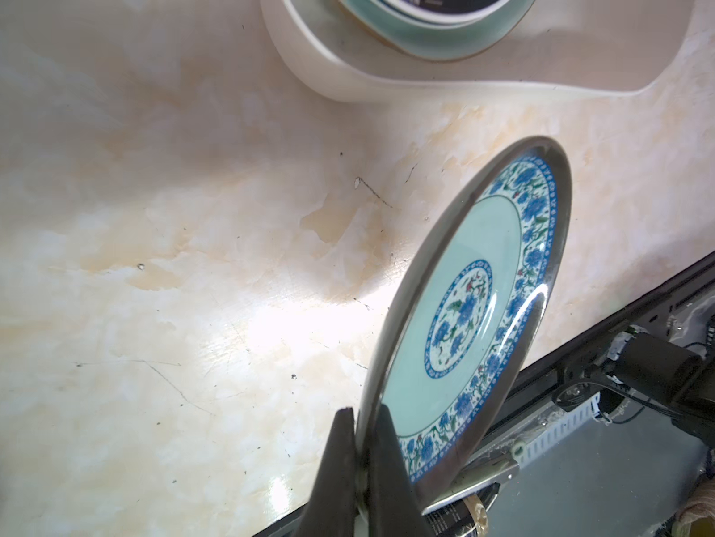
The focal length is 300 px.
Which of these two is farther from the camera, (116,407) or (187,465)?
(187,465)

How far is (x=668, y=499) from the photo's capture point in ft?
1.92

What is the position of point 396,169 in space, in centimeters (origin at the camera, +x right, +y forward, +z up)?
(2.9, 22.0, 6.9)

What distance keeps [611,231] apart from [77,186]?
461 mm

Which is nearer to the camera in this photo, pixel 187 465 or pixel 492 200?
pixel 492 200

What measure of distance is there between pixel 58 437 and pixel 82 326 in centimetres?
7.0

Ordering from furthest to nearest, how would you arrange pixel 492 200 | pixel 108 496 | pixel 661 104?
pixel 661 104 → pixel 108 496 → pixel 492 200

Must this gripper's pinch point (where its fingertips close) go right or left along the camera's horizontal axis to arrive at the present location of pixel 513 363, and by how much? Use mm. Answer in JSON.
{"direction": "right", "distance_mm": 94}

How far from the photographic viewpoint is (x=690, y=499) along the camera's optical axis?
0.62 meters

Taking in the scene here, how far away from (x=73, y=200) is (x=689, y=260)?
0.65 m

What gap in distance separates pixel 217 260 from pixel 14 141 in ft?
0.35

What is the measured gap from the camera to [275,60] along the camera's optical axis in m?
0.17

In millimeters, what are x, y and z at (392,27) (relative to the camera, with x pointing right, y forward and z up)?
(19, 165, 127)

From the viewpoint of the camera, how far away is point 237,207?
188 mm

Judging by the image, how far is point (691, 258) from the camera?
407mm

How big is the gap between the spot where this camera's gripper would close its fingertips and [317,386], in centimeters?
15.6

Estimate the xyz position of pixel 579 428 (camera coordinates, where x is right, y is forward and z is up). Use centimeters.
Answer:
(29.0, 39.9, -19.4)

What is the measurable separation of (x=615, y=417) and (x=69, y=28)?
0.65 metres

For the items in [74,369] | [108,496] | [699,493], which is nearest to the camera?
[74,369]

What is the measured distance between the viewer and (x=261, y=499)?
0.830ft

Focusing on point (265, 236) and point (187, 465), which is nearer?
point (265, 236)

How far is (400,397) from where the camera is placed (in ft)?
0.40

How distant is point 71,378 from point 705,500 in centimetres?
100.7

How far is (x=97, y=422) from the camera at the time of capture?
191mm

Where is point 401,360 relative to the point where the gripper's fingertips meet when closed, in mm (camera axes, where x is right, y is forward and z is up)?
(18, 18, 16)

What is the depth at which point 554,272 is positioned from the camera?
0.558ft

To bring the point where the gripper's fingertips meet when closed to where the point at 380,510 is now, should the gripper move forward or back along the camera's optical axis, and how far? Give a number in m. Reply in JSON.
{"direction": "back", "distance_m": 0.036}
